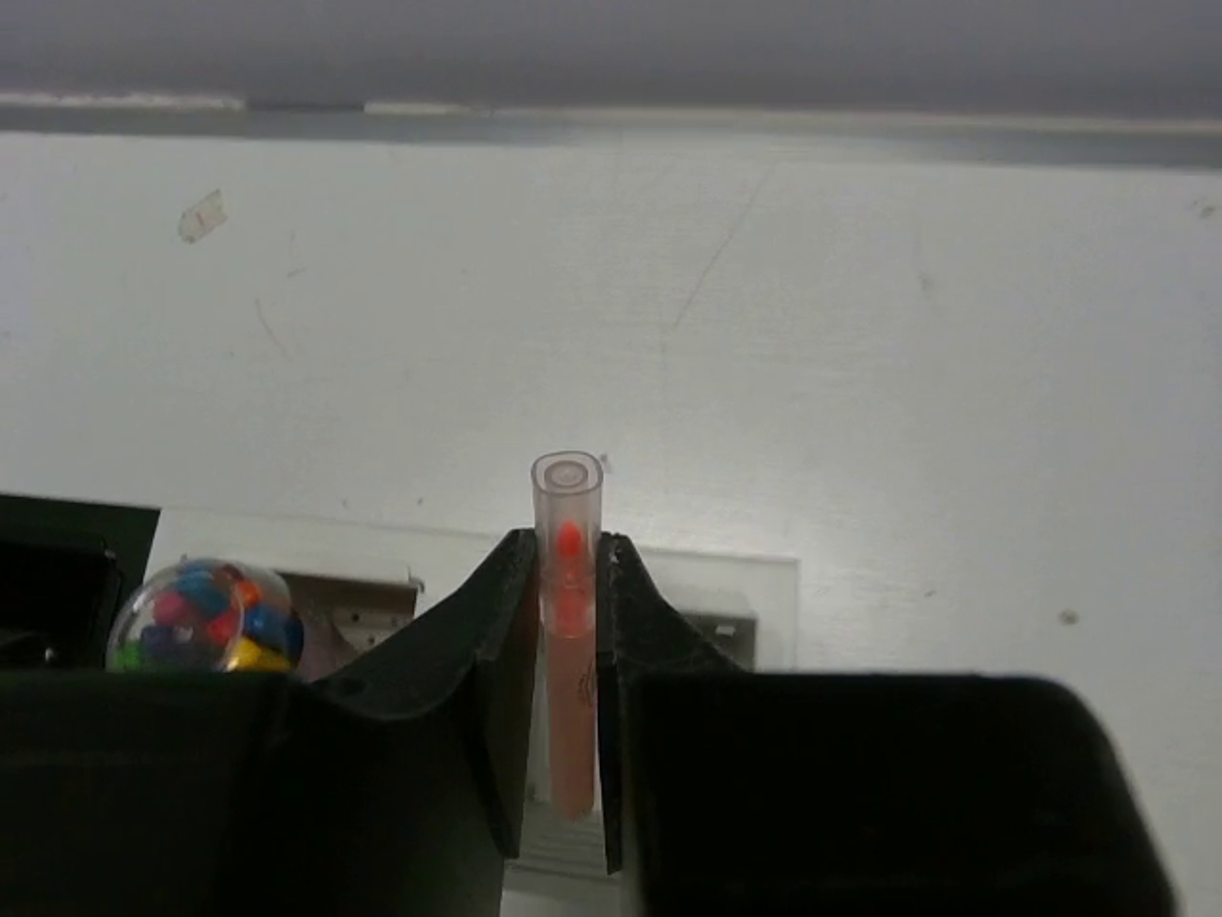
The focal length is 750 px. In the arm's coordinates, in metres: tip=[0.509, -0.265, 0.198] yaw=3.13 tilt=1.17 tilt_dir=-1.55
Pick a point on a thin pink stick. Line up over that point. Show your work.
Thin pink stick: at (566, 631)
Spot straight below the gripper: (569, 550)
Offset right in the picture ≈ -0.001 m
Offset up in the picture ≈ -0.016 m
Picture right, in the arm's axes = (cos(yaw), sin(yaw)) = (cos(3.13), sin(3.13)) = (-1.000, 0.012)
Picture up, in the arm's axes = (-sin(yaw), cos(yaw)) = (-0.012, -1.000)
Move = offset right × picture right + offset up × picture up = -0.001 × (-1.000, 0.012) + (-0.016) × (-0.012, -1.000) = (0.001, 0.016) m
Goal = tip + move = (0.509, -0.265) + (0.001, 0.016) = (0.510, -0.249) m
Length of the move = √(0.001² + 0.016²) = 0.016 m
Already lined up (within 0.02 m)? 0.016 < 0.02, so yes
